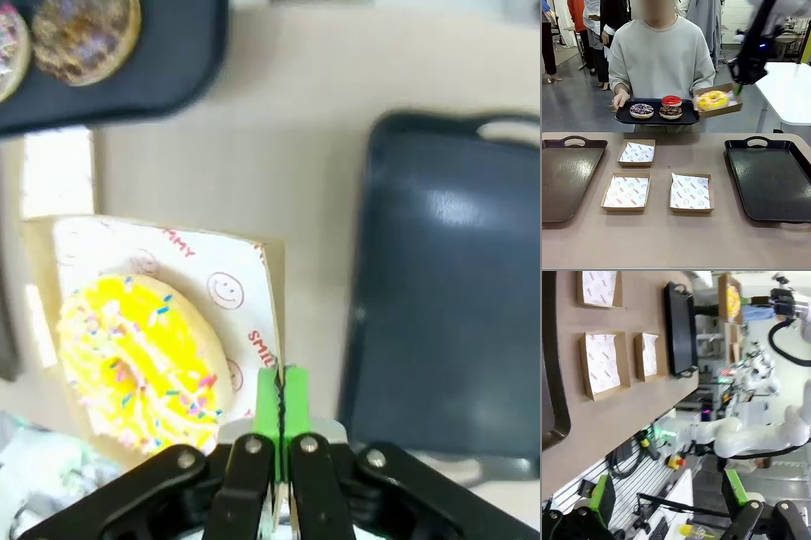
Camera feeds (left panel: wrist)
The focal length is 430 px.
Seen from the camera, of the spot at pixel (522, 464) and the yellow donut at (141, 364) the further one is the spot at pixel (522, 464).
Seen from the camera, the spot at pixel (75, 327) lies at a depth of 7.1 inches.
In this image, the depth of the spot at pixel (447, 187) is roughly 14.5 inches.
Of the spot at pixel (471, 97) and the spot at pixel (289, 347), the one nearer the lens is the spot at pixel (471, 97).
The camera depth at the spot at pixel (162, 479) is 3.6 inches.
In this image, the depth of the spot at pixel (522, 216) is roughly 14.0 inches.
